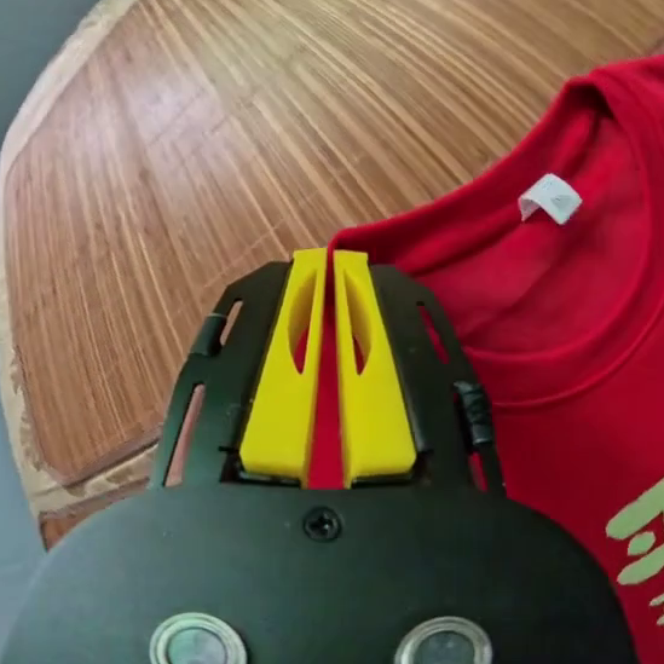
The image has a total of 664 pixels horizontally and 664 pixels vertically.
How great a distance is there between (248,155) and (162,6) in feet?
1.202

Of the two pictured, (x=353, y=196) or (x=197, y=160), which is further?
(x=197, y=160)

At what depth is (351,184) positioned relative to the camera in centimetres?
22.5

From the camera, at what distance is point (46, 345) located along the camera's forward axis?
0.410 meters

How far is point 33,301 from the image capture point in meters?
0.428

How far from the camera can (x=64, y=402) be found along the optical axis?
0.390 m

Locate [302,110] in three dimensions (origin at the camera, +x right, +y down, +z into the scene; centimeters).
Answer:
(-2.3, -17.7, 23.5)

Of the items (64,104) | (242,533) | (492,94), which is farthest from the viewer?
(64,104)

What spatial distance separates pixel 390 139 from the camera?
211mm

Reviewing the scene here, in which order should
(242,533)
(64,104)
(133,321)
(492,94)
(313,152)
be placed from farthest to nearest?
1. (64,104)
2. (133,321)
3. (313,152)
4. (492,94)
5. (242,533)

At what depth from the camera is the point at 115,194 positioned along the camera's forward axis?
335 mm

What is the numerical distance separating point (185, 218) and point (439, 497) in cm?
30.9

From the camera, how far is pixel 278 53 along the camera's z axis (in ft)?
0.786

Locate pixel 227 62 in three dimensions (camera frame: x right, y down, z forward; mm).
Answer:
(-107, -268, 262)

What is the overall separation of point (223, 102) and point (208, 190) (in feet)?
0.303

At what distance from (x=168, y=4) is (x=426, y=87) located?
435 millimetres

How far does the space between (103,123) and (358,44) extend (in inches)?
14.90

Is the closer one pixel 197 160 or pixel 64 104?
pixel 197 160

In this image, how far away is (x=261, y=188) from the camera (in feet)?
0.832

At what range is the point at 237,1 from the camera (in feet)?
0.835

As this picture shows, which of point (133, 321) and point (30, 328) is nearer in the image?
point (133, 321)

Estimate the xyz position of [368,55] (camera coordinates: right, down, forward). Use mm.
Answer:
(31, -216, 210)

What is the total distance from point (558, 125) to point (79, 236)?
528 mm
